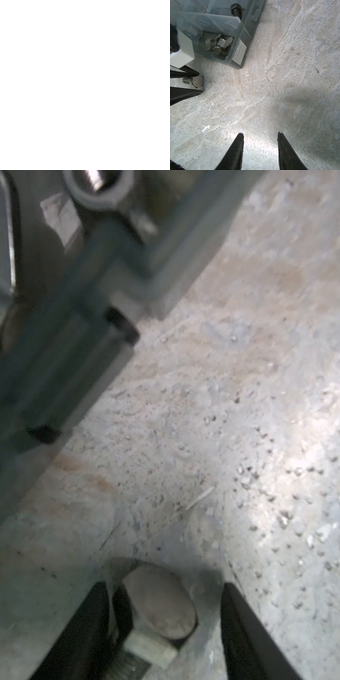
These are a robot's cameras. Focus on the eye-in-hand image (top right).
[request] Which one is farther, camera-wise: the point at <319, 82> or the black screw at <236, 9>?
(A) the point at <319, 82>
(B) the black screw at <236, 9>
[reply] (B)
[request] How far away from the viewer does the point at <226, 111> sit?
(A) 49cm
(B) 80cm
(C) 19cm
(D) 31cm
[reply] (C)
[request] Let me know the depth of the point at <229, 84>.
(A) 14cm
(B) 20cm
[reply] (B)
